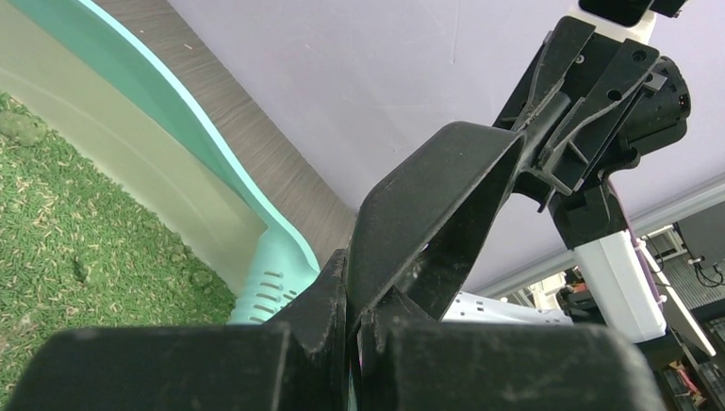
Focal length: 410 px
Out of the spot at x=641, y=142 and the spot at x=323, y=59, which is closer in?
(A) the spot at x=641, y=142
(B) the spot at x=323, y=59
A
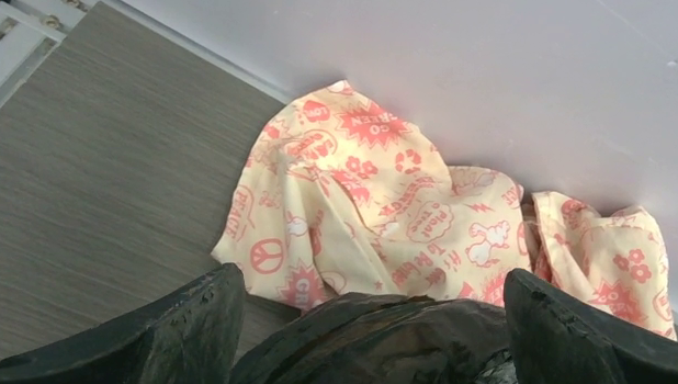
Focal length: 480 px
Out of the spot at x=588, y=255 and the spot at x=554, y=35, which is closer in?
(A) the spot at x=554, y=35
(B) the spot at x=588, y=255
A
